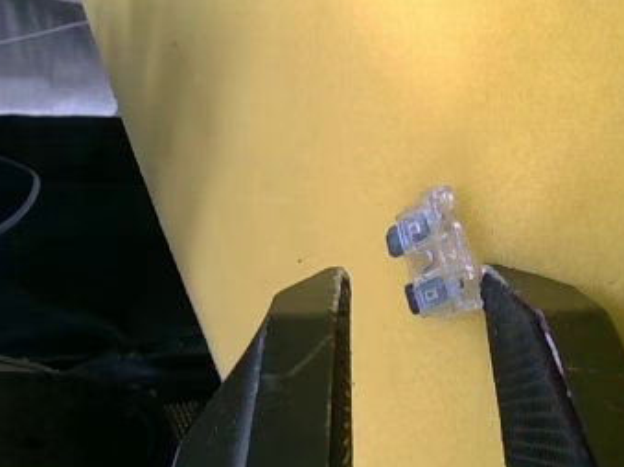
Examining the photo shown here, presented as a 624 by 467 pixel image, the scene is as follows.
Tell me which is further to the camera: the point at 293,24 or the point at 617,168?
the point at 293,24

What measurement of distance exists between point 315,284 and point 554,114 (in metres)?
0.039

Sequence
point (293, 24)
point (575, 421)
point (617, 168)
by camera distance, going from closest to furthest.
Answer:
point (575, 421)
point (617, 168)
point (293, 24)

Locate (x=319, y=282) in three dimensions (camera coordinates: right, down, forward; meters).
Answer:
(0.001, 0.007, 0.099)

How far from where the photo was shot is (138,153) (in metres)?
0.296

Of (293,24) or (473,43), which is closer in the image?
(473,43)

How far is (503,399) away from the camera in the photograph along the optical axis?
0.092 m

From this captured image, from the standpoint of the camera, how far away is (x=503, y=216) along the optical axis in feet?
0.348

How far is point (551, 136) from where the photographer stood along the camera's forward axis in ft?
0.313

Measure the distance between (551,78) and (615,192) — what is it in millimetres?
18

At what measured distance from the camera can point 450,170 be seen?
116 mm

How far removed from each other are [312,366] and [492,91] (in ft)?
0.178

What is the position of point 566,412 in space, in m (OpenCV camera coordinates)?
(0.023, 0.016, 0.065)

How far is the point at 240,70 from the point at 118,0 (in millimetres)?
125

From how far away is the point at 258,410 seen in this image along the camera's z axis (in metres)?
0.068

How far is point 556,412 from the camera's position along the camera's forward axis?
67 millimetres

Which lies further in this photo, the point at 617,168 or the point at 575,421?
the point at 617,168

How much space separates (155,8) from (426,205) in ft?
0.547

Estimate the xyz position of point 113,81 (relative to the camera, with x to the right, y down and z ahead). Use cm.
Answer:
(-8.5, -6.6, 31.7)

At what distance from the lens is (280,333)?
7.8cm

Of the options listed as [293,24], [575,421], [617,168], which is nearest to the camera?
[575,421]

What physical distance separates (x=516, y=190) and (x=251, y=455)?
0.059 m

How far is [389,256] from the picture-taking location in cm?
13.2
